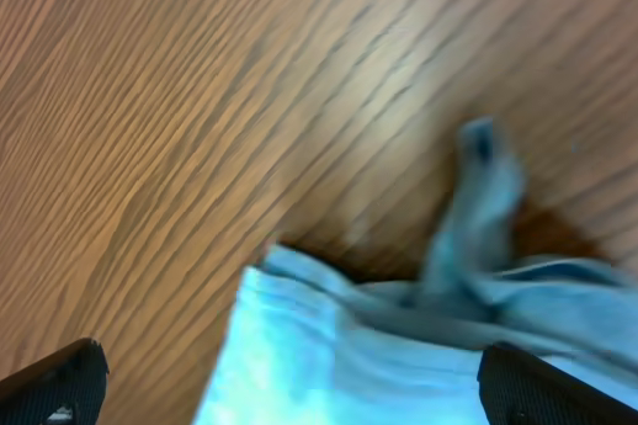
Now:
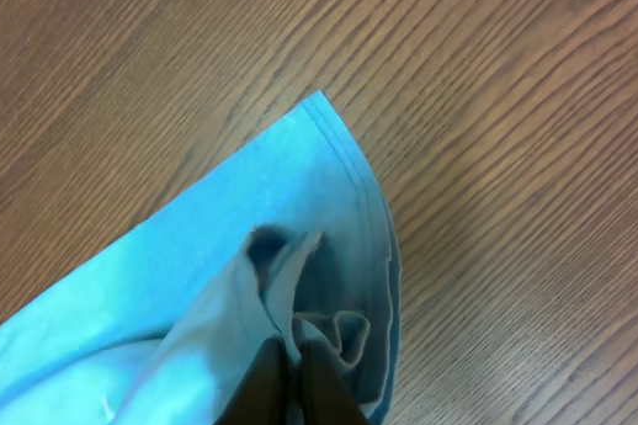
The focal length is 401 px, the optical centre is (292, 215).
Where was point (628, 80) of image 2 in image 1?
out of view
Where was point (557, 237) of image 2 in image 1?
out of view
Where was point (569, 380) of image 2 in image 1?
out of view
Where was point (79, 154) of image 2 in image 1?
[98, 46]
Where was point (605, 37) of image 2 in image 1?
out of view
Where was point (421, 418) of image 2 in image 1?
out of view
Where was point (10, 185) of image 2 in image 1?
[20, 91]
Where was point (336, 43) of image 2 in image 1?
out of view
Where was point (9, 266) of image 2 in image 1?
[31, 201]
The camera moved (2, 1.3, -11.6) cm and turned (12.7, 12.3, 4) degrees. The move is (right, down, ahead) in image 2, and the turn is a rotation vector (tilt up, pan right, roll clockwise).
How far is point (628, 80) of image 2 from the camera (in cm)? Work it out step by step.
Same point in image 1: out of view, so can't triangulate
Depth ~ 24.3 cm
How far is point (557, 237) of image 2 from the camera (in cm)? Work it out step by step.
Same point in image 1: out of view, so can't triangulate
Depth ~ 25.4 cm
